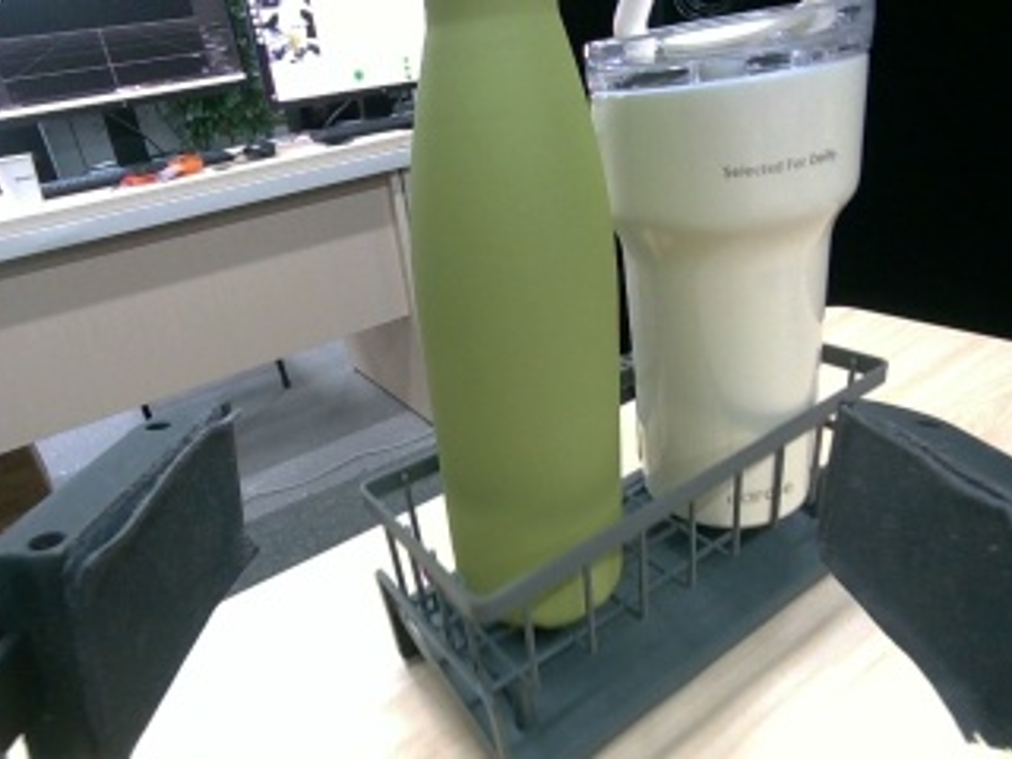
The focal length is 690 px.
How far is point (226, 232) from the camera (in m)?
1.419
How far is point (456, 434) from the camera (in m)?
0.229
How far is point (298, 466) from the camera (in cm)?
181.2
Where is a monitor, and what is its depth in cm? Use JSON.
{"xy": [49, 55], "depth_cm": 148.4}
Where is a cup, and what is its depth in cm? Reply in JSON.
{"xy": [11, 169], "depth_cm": 125.3}
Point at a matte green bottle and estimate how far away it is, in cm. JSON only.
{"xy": [513, 232], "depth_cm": 19.5}
